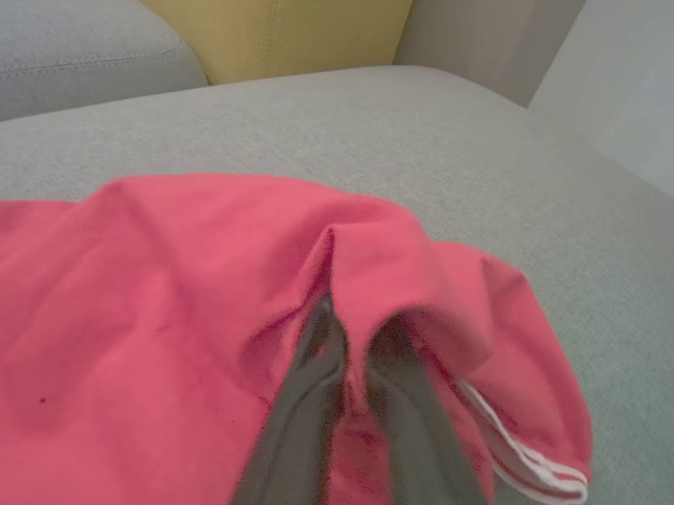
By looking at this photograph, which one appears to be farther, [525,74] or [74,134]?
[525,74]

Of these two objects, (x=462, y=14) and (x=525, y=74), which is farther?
(x=525, y=74)

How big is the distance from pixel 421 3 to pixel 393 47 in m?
0.08

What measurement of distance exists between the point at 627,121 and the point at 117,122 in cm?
83.9

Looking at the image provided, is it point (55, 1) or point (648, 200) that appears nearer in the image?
point (648, 200)

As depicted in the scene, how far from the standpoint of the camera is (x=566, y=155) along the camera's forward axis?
45.7 centimetres

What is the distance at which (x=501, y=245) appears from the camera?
0.963 feet

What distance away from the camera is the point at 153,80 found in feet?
1.65

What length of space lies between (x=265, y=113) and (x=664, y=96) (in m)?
0.73

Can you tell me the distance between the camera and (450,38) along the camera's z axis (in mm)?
661

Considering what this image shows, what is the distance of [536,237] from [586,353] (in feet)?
0.35

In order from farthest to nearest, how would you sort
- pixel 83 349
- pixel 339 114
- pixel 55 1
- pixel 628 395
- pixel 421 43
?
pixel 421 43 > pixel 55 1 > pixel 339 114 > pixel 628 395 > pixel 83 349

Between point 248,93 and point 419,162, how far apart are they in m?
0.17

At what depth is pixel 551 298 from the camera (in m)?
0.27

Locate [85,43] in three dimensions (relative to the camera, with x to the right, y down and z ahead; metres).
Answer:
(-0.269, -0.224, 0.456)

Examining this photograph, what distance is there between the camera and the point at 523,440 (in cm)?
14.1

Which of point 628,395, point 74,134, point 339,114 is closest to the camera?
point 628,395

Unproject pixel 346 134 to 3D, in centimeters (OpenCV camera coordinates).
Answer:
(0.9, -10.1, 36.4)

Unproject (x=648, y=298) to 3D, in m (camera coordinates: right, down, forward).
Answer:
(0.236, 0.034, 0.301)

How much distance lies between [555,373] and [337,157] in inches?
8.92

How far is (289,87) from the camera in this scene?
0.42 metres

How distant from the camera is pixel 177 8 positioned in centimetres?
56.3

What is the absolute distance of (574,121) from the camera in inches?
31.93
